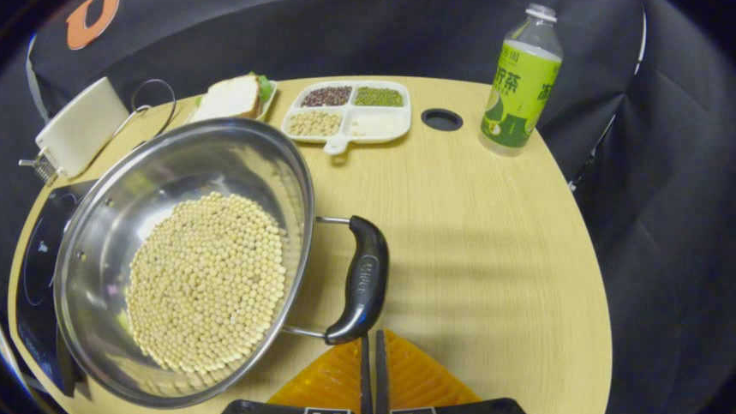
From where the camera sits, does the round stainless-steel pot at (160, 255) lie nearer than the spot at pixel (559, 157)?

yes

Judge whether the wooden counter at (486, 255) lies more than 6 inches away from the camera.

yes

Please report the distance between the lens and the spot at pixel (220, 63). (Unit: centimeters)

roughly 48.9 centimeters

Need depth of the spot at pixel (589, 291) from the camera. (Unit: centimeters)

roughly 18.7 centimeters

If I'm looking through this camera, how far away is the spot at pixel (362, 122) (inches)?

roughly 13.0 inches

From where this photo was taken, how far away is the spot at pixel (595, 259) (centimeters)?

roughly 20.8 centimeters

